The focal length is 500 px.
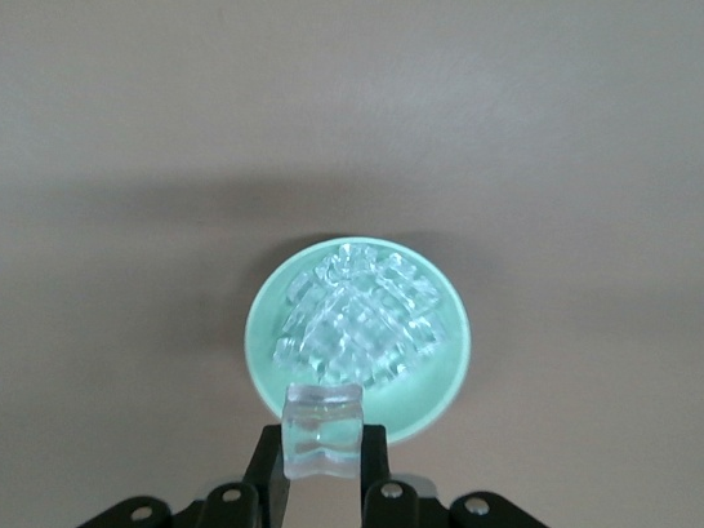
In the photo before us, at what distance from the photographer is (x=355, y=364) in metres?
0.33

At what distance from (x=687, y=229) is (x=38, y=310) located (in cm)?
44.5

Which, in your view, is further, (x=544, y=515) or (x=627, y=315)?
(x=544, y=515)

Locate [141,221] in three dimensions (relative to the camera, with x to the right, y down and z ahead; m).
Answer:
(-0.140, -0.028, 0.331)

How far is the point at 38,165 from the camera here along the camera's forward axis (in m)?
0.32

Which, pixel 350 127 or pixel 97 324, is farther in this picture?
pixel 97 324

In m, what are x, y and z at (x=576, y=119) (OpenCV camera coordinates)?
(0.141, -0.091, 0.311)

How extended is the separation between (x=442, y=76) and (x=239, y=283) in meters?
0.19

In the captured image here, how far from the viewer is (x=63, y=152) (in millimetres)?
321

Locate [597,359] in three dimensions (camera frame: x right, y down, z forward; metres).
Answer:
(0.173, 0.067, 0.348)

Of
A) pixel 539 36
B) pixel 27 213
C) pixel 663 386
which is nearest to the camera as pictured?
pixel 539 36

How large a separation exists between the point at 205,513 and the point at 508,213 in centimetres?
27.0

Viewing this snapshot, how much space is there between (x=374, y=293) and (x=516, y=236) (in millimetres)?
102

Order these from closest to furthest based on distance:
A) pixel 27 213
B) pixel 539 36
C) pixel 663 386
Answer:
pixel 539 36, pixel 27 213, pixel 663 386

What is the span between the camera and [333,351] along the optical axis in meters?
0.32

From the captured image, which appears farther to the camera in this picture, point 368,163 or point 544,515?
point 544,515

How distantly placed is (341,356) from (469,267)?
10.4 cm

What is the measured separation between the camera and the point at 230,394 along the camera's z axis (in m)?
0.36

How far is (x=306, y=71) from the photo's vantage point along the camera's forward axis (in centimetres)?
30.7

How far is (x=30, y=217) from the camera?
0.33 meters

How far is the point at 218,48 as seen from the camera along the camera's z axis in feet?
1.00

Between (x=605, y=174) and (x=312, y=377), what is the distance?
0.23 m

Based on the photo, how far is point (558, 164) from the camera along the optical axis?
0.32 meters
